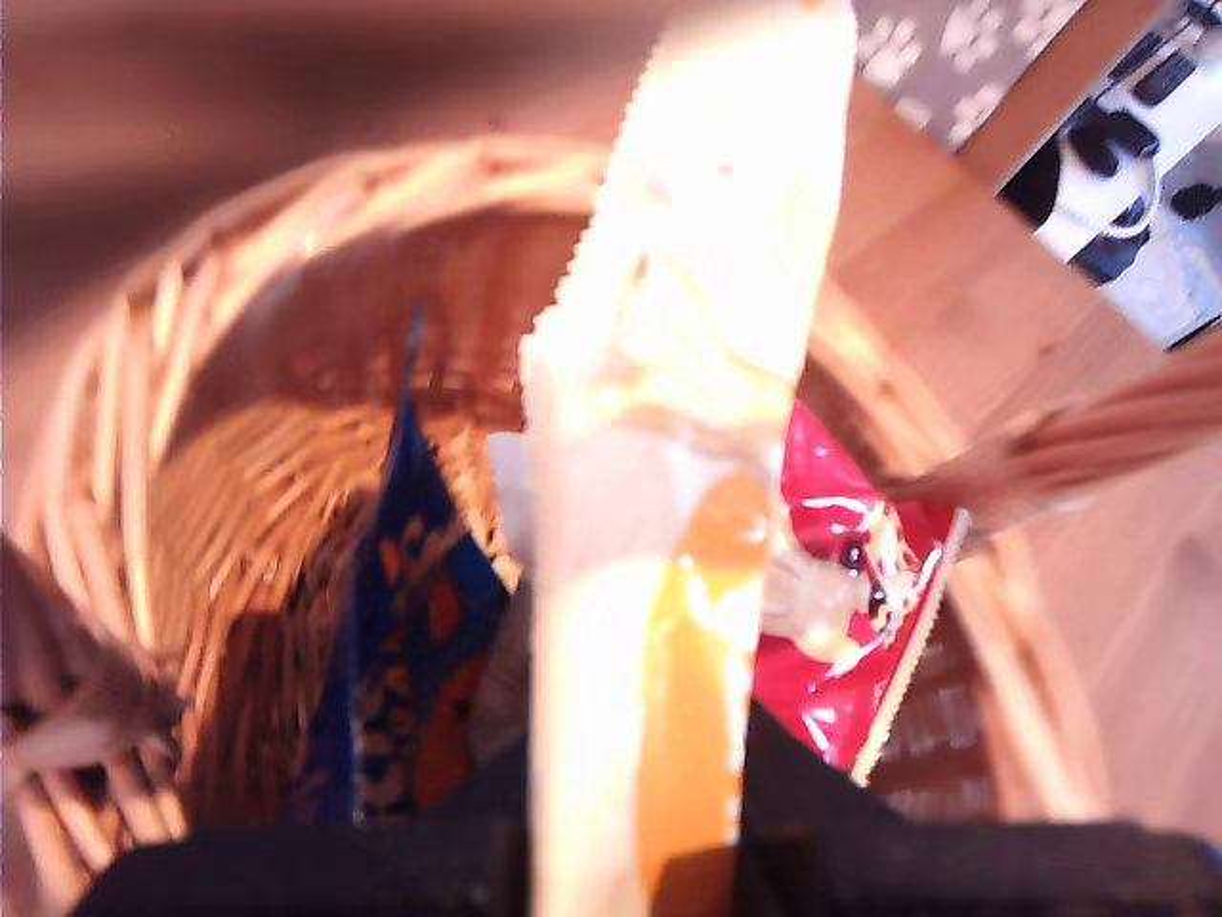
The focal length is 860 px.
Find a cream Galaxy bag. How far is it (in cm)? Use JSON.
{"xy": [663, 358], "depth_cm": 7.8}
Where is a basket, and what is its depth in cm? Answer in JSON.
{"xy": [260, 467], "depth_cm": 22.2}
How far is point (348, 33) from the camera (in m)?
0.38
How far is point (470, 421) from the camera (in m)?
0.26
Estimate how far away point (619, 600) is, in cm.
6.8
